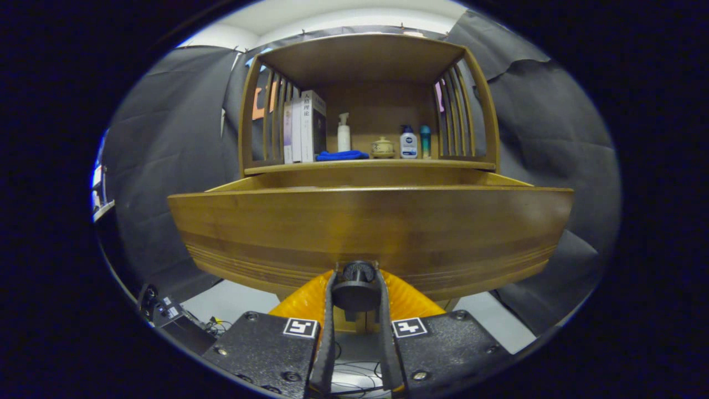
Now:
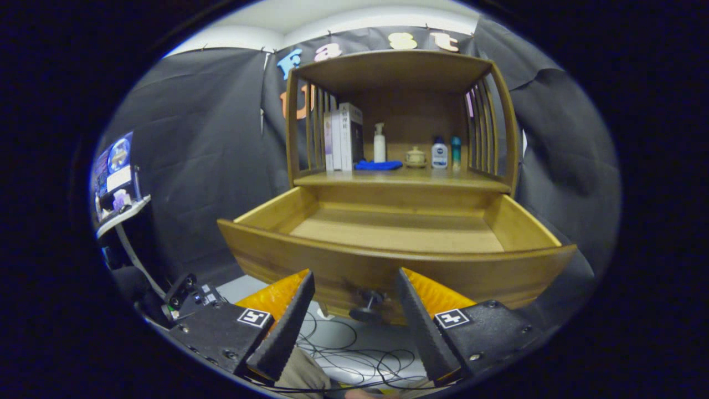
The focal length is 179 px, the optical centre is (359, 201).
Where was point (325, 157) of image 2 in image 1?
[283, 149]
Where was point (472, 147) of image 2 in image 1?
[443, 136]
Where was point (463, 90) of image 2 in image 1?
[432, 80]
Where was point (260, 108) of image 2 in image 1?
[222, 108]
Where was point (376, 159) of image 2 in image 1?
[340, 150]
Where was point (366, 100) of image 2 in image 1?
[330, 92]
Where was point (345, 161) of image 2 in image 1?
[306, 152]
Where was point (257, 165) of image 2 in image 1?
[216, 169]
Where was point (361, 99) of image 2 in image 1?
[325, 90]
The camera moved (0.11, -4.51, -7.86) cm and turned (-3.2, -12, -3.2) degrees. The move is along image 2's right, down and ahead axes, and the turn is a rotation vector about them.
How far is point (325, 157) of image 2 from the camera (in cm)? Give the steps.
In image 1: (283, 149)
Lens distortion: too large to triangulate
Depth by eye ≈ 59.8 cm
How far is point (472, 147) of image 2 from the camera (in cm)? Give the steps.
In image 1: (443, 136)
Lens distortion: too large to triangulate
Depth by eye ≈ 52.6 cm
